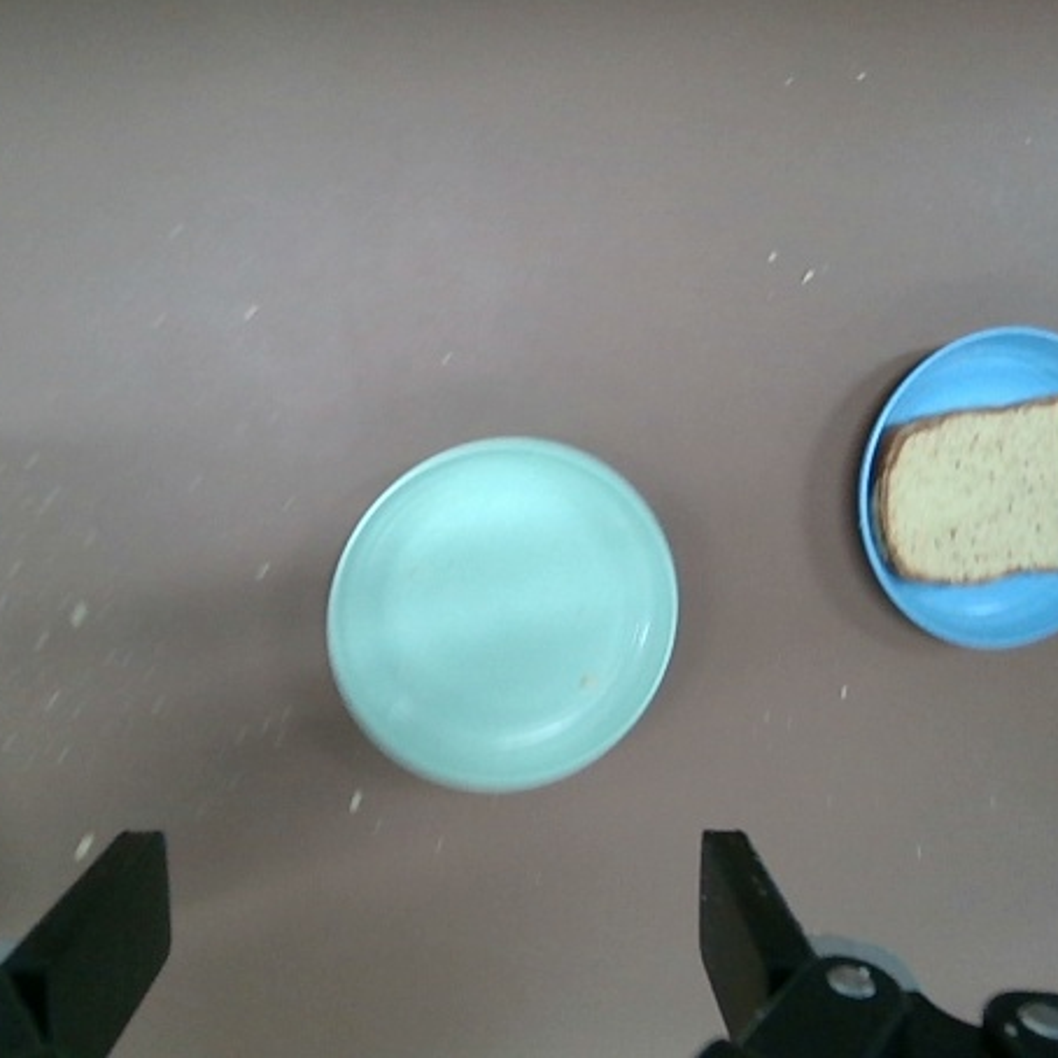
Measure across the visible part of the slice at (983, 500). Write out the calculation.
Physical span ≈ 10.5 cm
Edge pixels: (971, 411), (994, 578)
Apparent span = √((994 − 971)² + (578 − 411)²) = 169 px
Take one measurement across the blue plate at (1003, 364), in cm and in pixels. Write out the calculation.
Physical span ≈ 19.8 cm
Edge pixels: (1003, 329), (1003, 646)
Apparent span = 646 − 329 = 317 px
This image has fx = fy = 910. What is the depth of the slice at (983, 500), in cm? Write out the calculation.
Distance from the camera = focal length × physical span / apparent span = 910 × 10.5 / 169 = 56.5 cm
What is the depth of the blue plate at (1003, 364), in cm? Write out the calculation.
Distance from the camera = focal length × physical span / apparent span = 910 × 19.8 / 317 = 56.8 cm
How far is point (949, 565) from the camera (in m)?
0.555
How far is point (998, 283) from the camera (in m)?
0.563
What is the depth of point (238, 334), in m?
0.489
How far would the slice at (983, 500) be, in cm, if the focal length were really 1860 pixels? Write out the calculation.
Distance from the camera = focal length × physical span / apparent span = 1860 × 10.5 / 169 = 115.6 cm
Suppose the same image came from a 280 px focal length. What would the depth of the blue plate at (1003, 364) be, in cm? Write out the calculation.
Distance from the camera = focal length × physical span / apparent span = 280 × 19.8 / 317 = 17.5 cm
